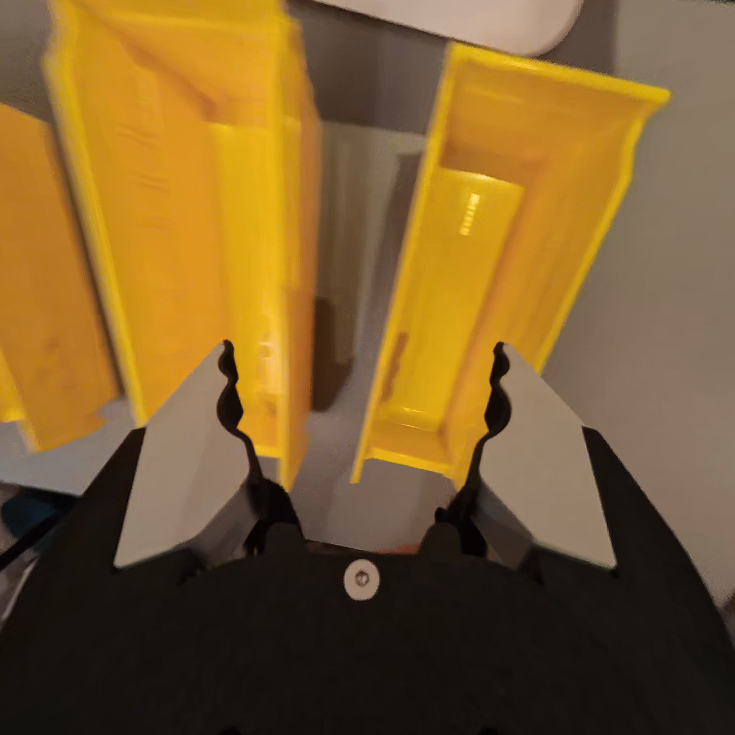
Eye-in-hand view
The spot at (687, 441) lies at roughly 0.323 m from the camera.
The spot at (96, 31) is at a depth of 0.152 m.
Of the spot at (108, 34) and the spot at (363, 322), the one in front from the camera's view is the spot at (108, 34).
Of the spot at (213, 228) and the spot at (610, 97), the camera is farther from the spot at (213, 228).
